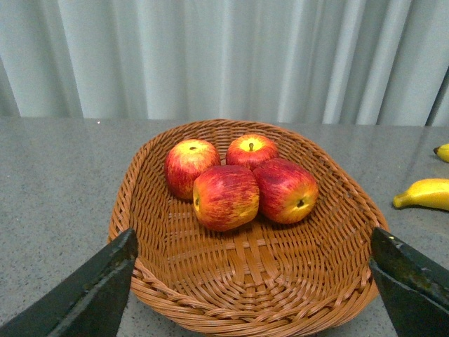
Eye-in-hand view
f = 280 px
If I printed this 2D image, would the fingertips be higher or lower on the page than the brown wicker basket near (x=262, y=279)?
higher
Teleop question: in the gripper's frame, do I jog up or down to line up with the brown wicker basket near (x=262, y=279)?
down
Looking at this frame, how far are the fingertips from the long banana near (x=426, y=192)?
36.2 centimetres
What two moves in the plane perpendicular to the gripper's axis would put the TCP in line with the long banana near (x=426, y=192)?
right 25.4 centimetres; down 13.3 centimetres
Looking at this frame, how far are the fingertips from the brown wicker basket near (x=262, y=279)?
16.9 centimetres
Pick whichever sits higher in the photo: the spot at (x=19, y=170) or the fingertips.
the spot at (x=19, y=170)
